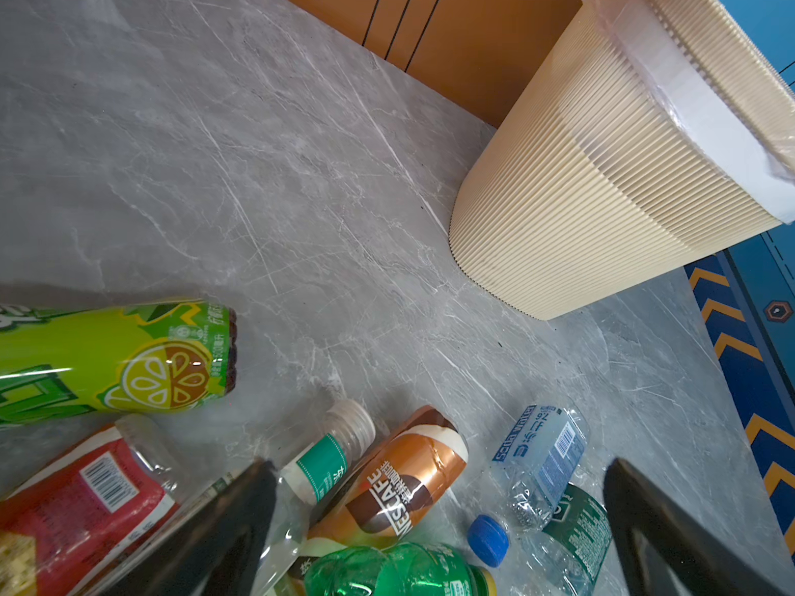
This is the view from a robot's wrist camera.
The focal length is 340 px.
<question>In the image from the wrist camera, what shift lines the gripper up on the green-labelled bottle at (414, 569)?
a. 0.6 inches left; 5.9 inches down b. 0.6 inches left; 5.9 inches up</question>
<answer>a</answer>
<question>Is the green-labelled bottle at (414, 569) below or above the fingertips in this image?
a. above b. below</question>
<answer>b</answer>
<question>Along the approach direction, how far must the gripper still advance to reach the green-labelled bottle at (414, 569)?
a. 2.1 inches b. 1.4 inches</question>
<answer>a</answer>
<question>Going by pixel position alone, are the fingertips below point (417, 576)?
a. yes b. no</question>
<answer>b</answer>
